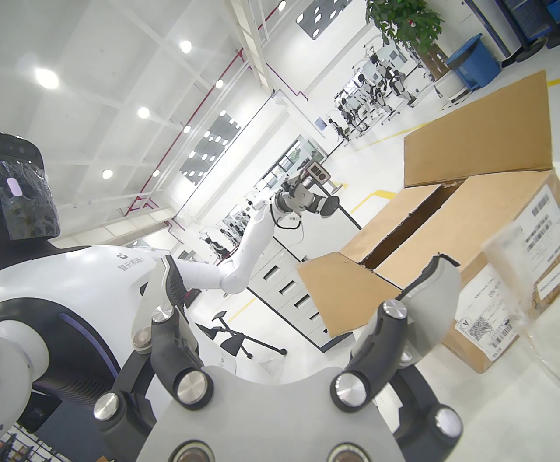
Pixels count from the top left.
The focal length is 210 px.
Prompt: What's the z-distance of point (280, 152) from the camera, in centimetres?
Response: Roughly 499.8 centimetres.

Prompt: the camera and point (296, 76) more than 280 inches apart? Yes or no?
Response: no

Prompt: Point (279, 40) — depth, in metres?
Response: Depth: 4.256 metres.

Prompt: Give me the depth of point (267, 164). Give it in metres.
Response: 5.087 metres.

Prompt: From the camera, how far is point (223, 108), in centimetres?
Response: Somewhere near 490.1 centimetres.

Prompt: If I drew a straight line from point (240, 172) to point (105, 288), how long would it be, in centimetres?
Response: About 516.3 centimetres, straight-line.

